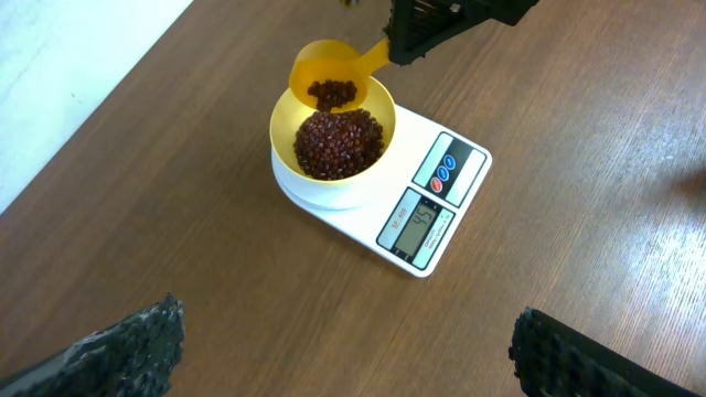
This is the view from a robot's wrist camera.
> Does the camera see the spot at column 261, row 32 from a shorter distance than the spot at column 594, row 193? (Y/N)
N.
> Distance, the spot at column 492, row 24 to the spot at column 594, row 193?
Around 24.0 centimetres.
> So how far is the spot at column 481, row 17 from the spot at column 261, row 32?
Around 36.6 centimetres.
> Tell me: the spot at column 492, row 24 or the spot at column 670, row 235, which is nearer the camera?
The spot at column 670, row 235.
> Give me the direct distance from the spot at column 346, row 228 to the spot at column 18, row 218.
Around 41.5 centimetres.
> how far behind the spot at column 346, row 228, depth-wise, is the spot at column 18, row 218?
Around 7.8 centimetres.
